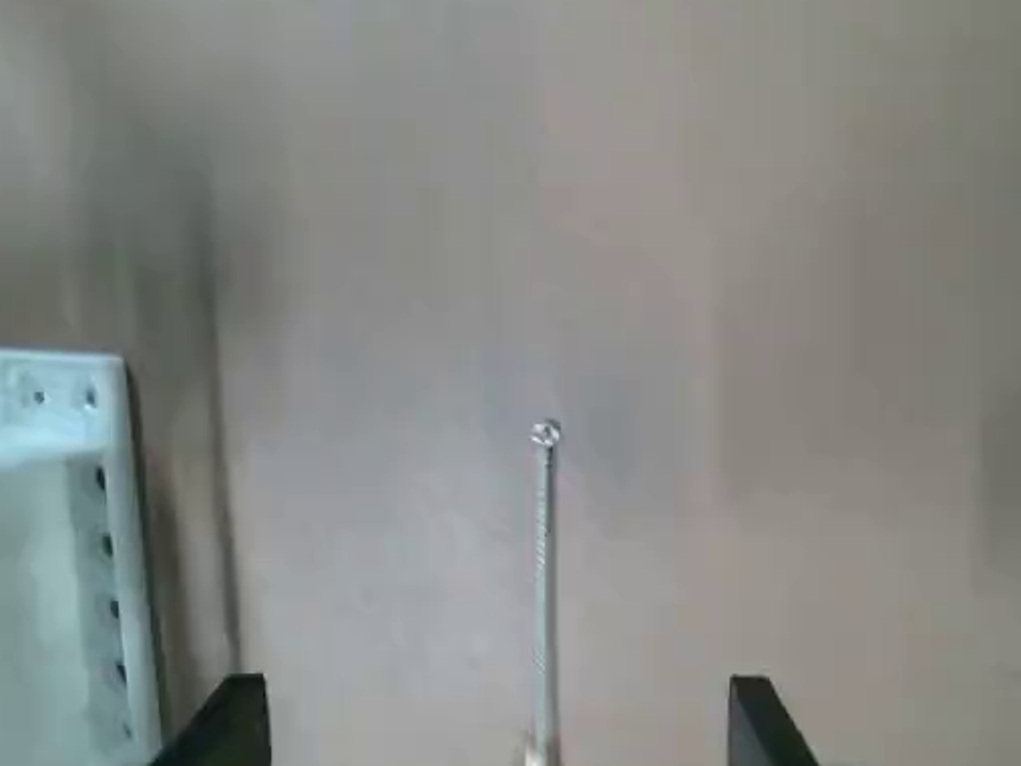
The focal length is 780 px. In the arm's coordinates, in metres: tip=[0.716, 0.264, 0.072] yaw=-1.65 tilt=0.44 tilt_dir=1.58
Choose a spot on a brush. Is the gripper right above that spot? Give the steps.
Brush: at (541, 592)
Where the gripper would land: (625, 568)
Offset right in the picture ≈ -0.026 m
Offset up in the picture ≈ -0.011 m
Picture right, in the arm's axes = (cos(yaw), sin(yaw)) = (cos(-1.65), sin(-1.65)) = (-0.079, -0.997)
Picture up, in the arm's axes = (-sin(yaw), cos(yaw)) = (0.997, -0.079)
Move = offset right × picture right + offset up × picture up = -0.026 × (-0.079, -0.997) + (-0.011) × (0.997, -0.079) = (-0.009, 0.027) m
Goal = tip + move = (0.716, 0.264) + (-0.009, 0.027) = (0.707, 0.291) m
Distance to move = √((-0.009)² + 0.027²) = 0.028 m
Lined up (within 0.02 m)? 0.028 ≥ 0.02, so no
